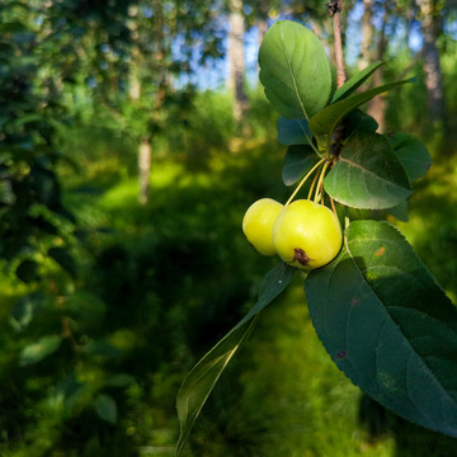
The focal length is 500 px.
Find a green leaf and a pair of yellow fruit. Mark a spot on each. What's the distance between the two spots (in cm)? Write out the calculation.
Green leaf: at (396, 333), depth ≈ 15.2 cm
Pair of yellow fruit: at (293, 231), depth ≈ 16.9 cm
Difference in the image plane ≈ 4.3 cm
Depth difference = 16.9 - 15.2 = 1.7 cm
Distance = √(difference in the image plane² + depth difference²) = √(4.3² + 1.7²) = 4.6 cm
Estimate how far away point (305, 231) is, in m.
0.17
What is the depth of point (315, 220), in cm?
17.4
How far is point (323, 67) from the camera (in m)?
0.19
